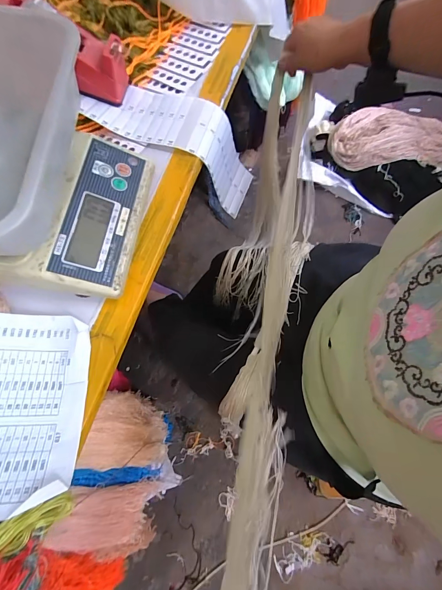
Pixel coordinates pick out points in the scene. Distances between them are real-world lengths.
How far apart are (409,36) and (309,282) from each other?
1.111ft

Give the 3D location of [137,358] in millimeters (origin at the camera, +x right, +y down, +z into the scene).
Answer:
(-263, 218, 1009)

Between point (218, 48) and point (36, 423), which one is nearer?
point (36, 423)

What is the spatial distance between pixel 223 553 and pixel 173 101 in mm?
1053

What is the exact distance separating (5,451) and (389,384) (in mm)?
364

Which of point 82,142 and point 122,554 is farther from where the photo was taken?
point 122,554

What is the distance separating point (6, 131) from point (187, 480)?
864 mm

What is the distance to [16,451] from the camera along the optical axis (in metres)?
0.314

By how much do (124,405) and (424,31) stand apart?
27.56 inches

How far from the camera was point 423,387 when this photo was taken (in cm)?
17.7

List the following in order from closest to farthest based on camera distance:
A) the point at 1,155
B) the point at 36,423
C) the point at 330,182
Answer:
the point at 36,423
the point at 1,155
the point at 330,182

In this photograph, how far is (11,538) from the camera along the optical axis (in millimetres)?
286

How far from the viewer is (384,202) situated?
112.6 centimetres

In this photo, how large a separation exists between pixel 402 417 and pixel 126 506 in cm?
50.5

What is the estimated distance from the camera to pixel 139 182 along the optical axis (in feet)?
1.374

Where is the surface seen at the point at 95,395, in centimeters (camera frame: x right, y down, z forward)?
(-13.9, 11.8, 35.2)

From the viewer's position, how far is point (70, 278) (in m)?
0.355

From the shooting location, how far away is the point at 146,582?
0.745 meters

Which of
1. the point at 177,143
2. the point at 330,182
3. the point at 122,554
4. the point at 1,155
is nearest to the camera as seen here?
the point at 1,155

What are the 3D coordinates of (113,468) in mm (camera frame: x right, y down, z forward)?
(-175, 298, 506)

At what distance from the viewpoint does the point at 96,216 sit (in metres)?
0.388

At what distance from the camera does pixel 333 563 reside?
716mm
